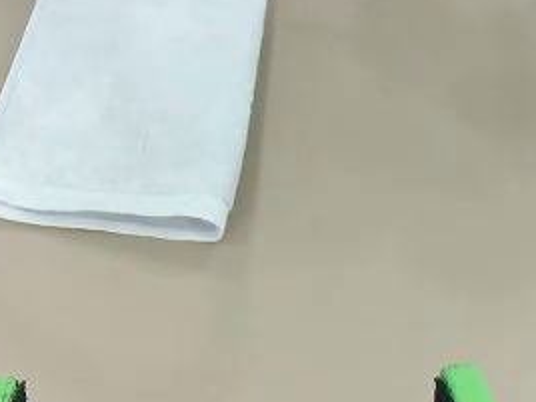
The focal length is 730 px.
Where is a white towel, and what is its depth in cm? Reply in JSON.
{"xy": [119, 127], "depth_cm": 48.9}
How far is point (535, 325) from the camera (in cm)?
43.8
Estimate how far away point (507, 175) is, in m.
0.486
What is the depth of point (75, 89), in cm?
50.1
